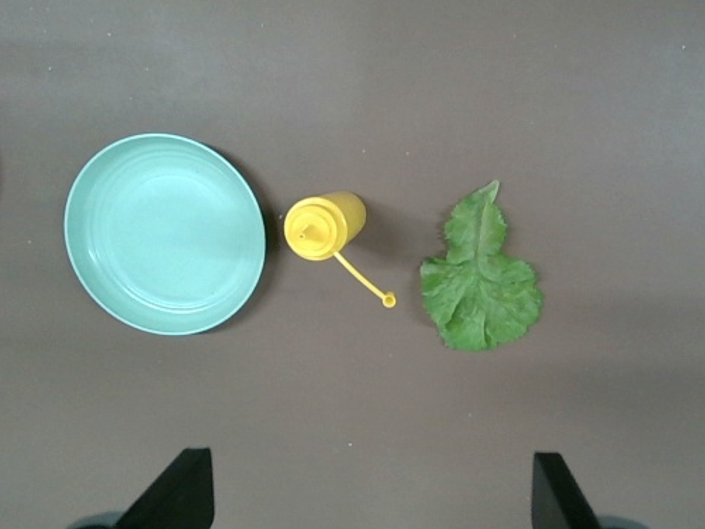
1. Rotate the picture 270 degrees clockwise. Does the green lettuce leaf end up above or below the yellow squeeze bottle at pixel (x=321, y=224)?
Above.
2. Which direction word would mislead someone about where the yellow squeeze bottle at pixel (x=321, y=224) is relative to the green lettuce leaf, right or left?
Right.
